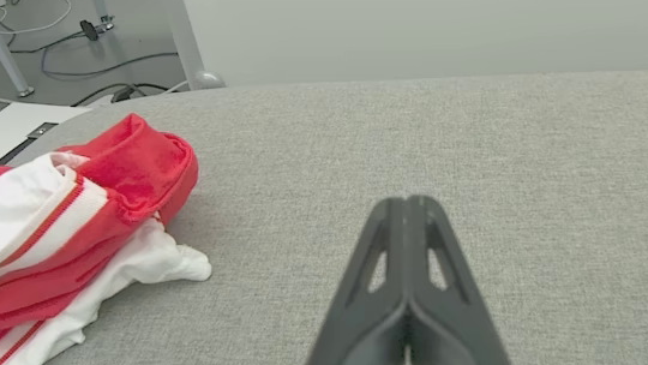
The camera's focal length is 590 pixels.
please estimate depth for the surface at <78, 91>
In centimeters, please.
Around 135.1 cm.
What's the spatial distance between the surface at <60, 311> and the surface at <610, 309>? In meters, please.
Around 0.249 m.
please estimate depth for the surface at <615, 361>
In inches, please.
Around 9.1 in.
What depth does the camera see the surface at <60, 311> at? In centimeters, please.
Around 27.9 cm.
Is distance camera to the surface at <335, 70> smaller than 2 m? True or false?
True.
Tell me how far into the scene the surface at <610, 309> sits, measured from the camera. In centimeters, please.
Around 24.9 cm.
